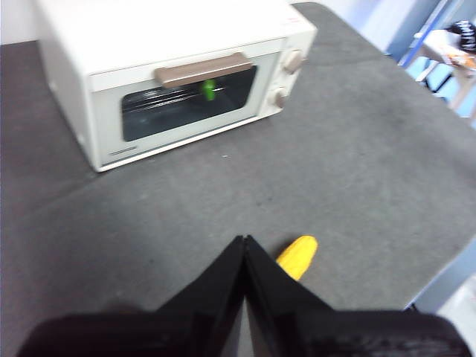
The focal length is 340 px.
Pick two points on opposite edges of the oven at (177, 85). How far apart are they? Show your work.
True size ≈ 40.8 cm
Edges: (49, 85), (292, 85)
Size in pixels = 292 − 49 = 243 px
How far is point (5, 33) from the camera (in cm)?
63.8
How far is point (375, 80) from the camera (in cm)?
88.4
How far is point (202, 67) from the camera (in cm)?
43.1
